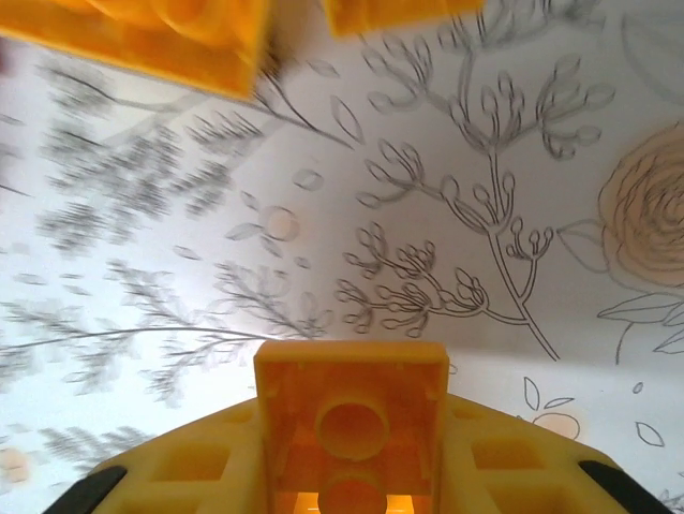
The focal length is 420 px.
the spot at pixel (x=424, y=140) depth value: 0.099 metres
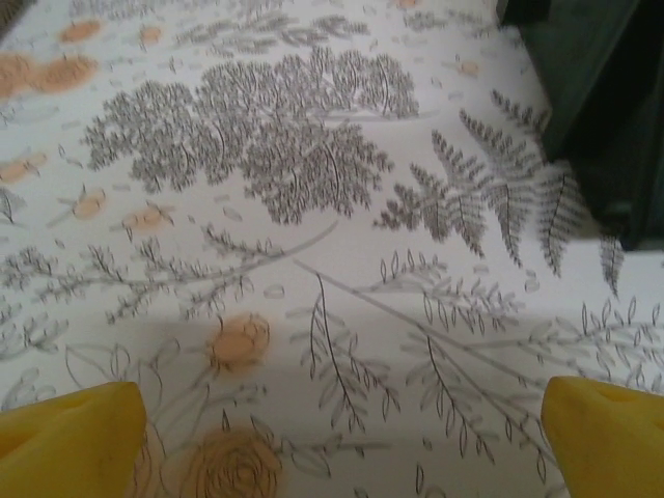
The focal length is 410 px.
the spot at pixel (x=618, y=106) depth value: 0.121 metres
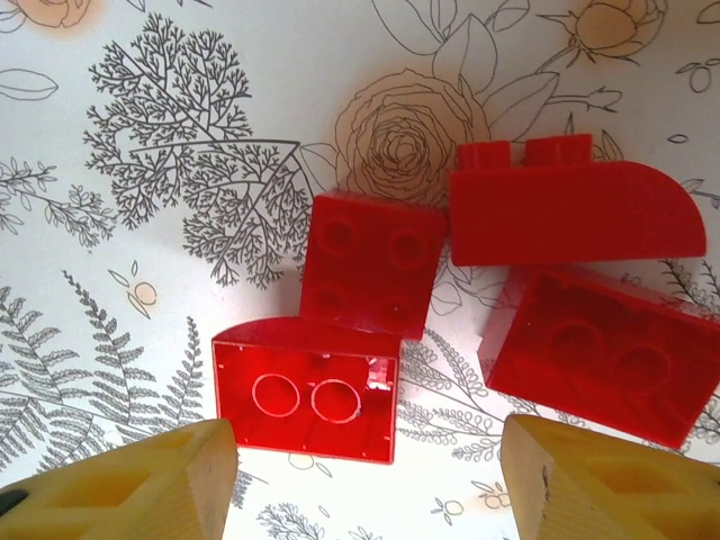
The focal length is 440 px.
the spot at pixel (x=513, y=354) depth value: 0.103 metres
